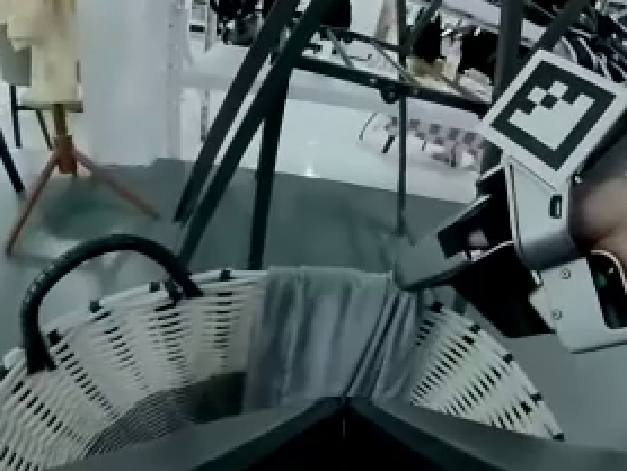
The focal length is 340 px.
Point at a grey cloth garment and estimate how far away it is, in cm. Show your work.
Position in the image: (330, 332)
Edge pixels: (251, 339), (416, 339)
Span in the image = 416 - 251 = 165 px
Actual span ≈ 13.6 cm
Depth = focal length · actual span / span in the image = 340 · 13.6 / 165 = 28.0 cm
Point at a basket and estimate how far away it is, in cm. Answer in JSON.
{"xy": [145, 348], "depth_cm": 24.2}
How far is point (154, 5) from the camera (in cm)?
77.3
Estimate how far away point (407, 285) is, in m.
0.252
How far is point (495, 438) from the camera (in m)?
0.075
